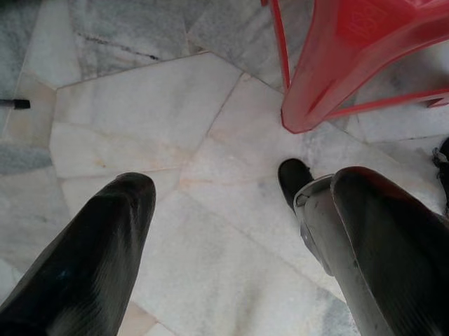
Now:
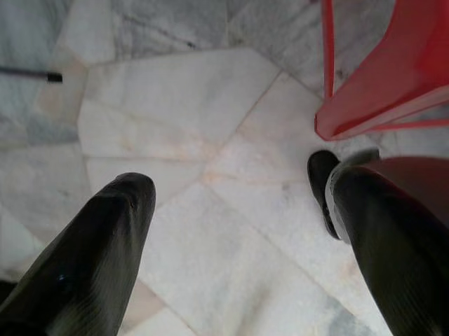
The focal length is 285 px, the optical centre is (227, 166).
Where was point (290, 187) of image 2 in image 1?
[266, 183]
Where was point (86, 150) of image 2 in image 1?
[60, 172]
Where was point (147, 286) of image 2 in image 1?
[137, 304]
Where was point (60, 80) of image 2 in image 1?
[28, 107]
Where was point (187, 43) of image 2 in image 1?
[150, 56]
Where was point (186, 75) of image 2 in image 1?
[152, 87]
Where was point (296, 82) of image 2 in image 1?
[258, 82]
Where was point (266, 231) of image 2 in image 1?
[249, 230]
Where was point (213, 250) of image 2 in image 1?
[198, 257]
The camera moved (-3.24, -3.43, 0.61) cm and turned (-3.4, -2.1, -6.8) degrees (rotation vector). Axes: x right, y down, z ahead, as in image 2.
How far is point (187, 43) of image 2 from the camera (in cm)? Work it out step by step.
Match in image 1: (150, 56)
Lens distortion: small
Corrected for the turn = (150, 56) rotated by (3.4, 2.1, 6.8) degrees = (174, 29)
Disparity in y = 29 - 43 = -14 px
Pixels from centre = 29 - 166 = -137 px
Depth = (focal length * move down - pixels from centre * move ahead) / disparity = (285 * (-3.43) - (-137) * 0.61) / (-14) = (-977.55 - (-83.57)) / (-14) = -893.98 / (-14) = 63.9 cm
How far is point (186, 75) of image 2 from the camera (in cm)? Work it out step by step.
Match in image 1: (152, 87)
Lens distortion: small
Corrected for the turn = (152, 87) rotated by (3.4, 2.1, 6.8) degrees = (173, 61)
Disparity in y = 61 - 75 = -14 px
Pixels from centre = 61 - 166 = -105 px
Depth = (focal length * move down - pixels from centre * move ahead) / disparity = (285 * (-3.43) - (-105) * 0.61) / (-14) = (-977.55 - (-64.05)) / (-14) = -913.5 / (-14) = 65.2 cm
